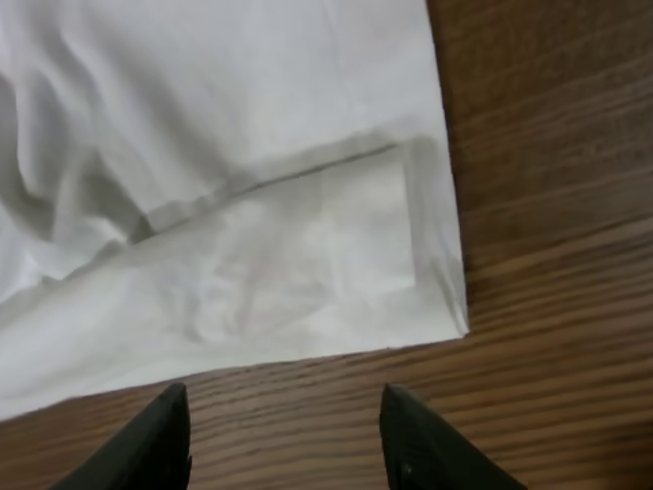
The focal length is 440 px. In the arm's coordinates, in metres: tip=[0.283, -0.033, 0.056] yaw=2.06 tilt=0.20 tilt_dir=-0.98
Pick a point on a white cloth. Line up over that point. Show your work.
White cloth: at (161, 204)
Where the gripper would land: (332, 268)
Error right in the image ≈ -0.064 m
Error up in the image ≈ 0.015 m
Image right, in the arm's axes = (cos(yaw), sin(yaw)) = (cos(2.06), sin(2.06)) = (-0.470, 0.883)
Image up, in the arm's axes = (-sin(yaw), cos(yaw)) = (-0.883, -0.470)
Move = error right · image right + error up · image up = -0.064 · (-0.470, 0.883) + 0.015 · (-0.883, -0.470) = (0.017, -0.064) m
Target = tip + move = (0.283, -0.033) + (0.017, -0.064) = (0.300, -0.097) m
Distance to move = √(0.017² + (-0.064)²) = 0.066 m
Lined up already (within 0.02 m)? 0.066 ≥ 0.02, so no
